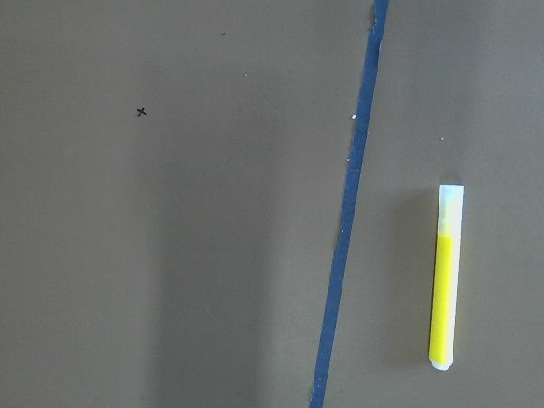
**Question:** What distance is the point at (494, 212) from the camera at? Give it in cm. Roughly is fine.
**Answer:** 30 cm

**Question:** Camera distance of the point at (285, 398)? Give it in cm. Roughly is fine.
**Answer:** 33 cm

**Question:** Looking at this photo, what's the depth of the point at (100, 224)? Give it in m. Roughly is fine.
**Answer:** 0.34 m

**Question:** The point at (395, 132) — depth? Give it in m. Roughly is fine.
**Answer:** 0.31 m

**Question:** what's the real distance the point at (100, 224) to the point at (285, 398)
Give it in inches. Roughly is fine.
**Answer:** 8 in

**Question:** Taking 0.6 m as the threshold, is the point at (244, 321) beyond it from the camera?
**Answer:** nope

